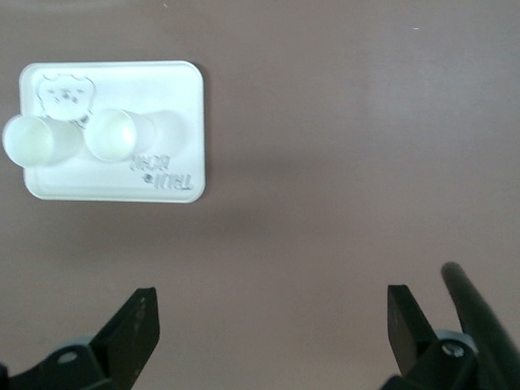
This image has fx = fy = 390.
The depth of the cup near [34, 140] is 55.8cm.
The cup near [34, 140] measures 6.9cm across.
